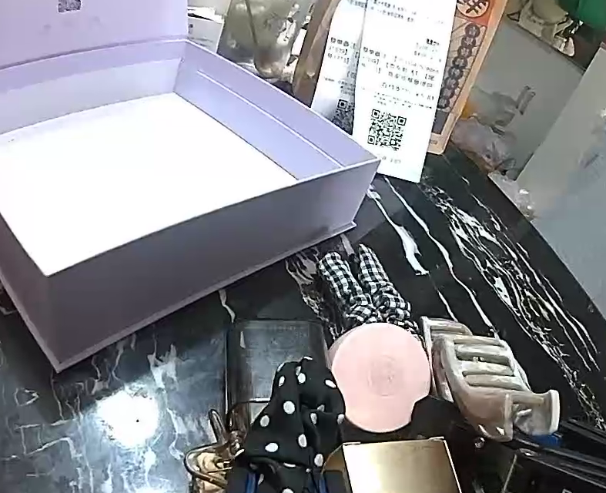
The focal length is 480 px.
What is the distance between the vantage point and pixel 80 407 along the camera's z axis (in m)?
0.179

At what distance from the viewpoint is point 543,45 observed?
2.008 metres

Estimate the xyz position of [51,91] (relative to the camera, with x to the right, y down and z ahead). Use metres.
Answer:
(-0.190, -0.132, 0.321)

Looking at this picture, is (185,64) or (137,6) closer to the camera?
(137,6)

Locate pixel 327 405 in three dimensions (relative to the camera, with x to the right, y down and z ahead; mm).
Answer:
(7, 42, 120)

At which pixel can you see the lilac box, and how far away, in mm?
[161, 179], 313 mm

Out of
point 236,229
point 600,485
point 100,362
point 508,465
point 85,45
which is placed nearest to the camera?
point 600,485

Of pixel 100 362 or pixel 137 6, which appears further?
pixel 137 6

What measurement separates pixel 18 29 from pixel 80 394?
271 millimetres

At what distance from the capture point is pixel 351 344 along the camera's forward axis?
0.690 feet

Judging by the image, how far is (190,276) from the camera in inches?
9.00

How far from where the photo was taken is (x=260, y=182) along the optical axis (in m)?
0.344

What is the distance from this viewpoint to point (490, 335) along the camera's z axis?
30.4 cm

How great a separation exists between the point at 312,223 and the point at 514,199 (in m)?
1.593

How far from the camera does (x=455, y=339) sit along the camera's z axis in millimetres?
205

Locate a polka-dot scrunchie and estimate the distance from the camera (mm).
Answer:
(292, 456), 107 mm

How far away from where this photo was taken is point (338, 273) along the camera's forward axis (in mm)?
269

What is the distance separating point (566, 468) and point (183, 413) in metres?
0.157

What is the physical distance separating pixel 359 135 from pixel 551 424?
0.970ft
